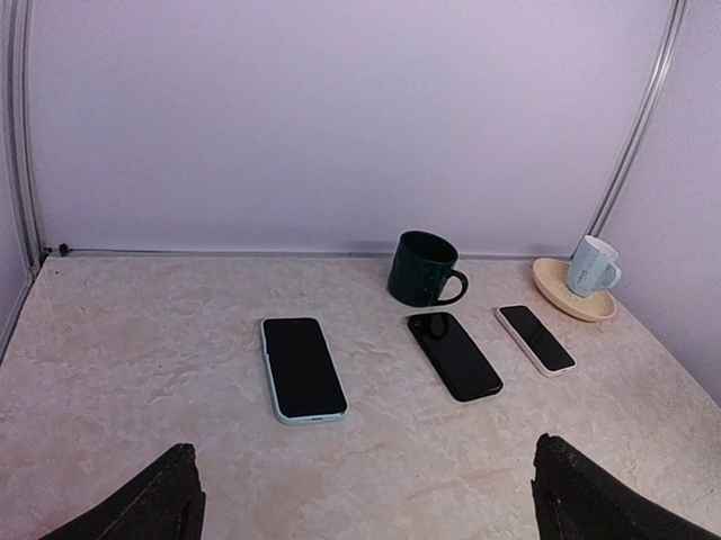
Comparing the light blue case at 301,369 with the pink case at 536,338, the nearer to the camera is the light blue case.
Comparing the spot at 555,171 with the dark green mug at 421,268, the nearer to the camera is the dark green mug at 421,268.
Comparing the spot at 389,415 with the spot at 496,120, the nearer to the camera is the spot at 389,415.
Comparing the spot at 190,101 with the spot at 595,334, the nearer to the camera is the spot at 190,101.
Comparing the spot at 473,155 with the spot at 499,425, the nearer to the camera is the spot at 499,425.
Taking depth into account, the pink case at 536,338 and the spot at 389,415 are 30 cm apart.
